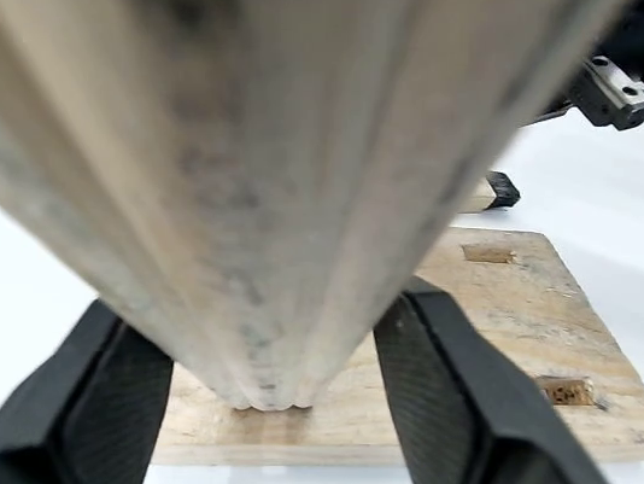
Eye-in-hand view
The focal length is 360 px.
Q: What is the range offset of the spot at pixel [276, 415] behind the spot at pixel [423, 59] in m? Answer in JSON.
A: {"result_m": 0.091}
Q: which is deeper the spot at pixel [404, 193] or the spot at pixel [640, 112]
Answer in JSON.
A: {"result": "spot at pixel [640, 112]"}
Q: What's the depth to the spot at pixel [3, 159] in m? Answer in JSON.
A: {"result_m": 0.034}
